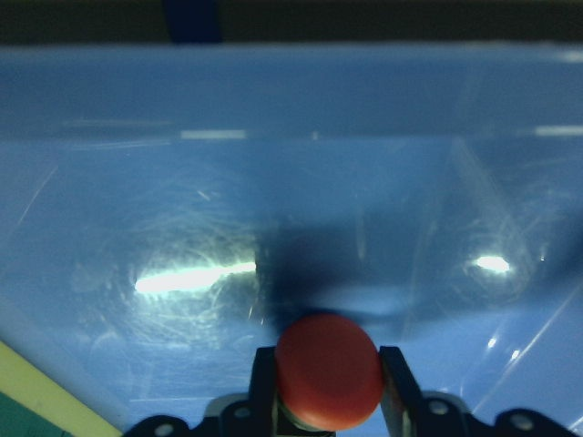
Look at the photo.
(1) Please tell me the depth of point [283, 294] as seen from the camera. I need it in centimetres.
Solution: 15cm
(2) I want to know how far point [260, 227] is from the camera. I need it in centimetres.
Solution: 12cm
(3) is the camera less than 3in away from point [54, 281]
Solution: no
